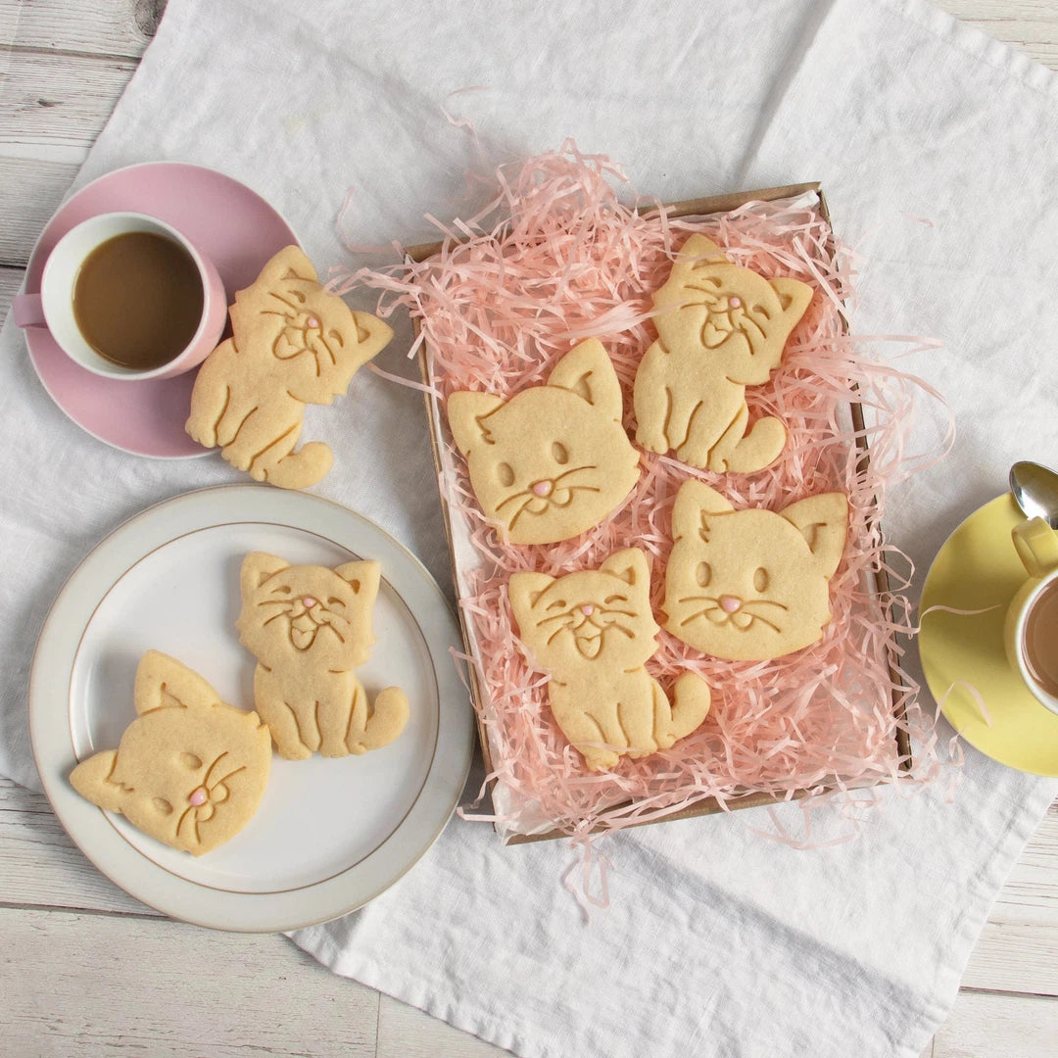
Estimate the actual length of the pink saucer at (216,236). (in meters)

0.115

Please tell me the depth of the pink teacup at (67,280) as seen from the camera. (in meters)

0.480

Quick check: width of the white plate with gold rim, in meters?

0.177

What's the minimum gripper opening that fits around the pink teacup at (67,280), in meters?

0.079

If you stretched a string from the white plate with gold rim at (195,624) straight to the sitting cat cookie at (279,371), how long would it be, in meters?

0.109

What distance is the sitting cat cookie at (279,371) from the camera at, in meters?

0.487

